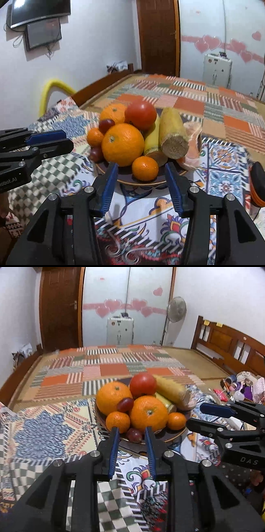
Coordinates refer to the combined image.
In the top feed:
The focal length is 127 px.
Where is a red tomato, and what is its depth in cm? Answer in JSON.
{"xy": [140, 115], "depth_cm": 18.4}
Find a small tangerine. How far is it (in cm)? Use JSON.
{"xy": [145, 168], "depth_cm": 15.0}
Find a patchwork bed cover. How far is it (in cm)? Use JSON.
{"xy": [215, 102], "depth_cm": 73.6}
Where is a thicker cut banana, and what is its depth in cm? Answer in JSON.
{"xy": [172, 134], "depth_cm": 14.3}
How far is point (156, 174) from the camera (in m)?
0.153
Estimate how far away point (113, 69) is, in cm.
171.3
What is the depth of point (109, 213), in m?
0.142
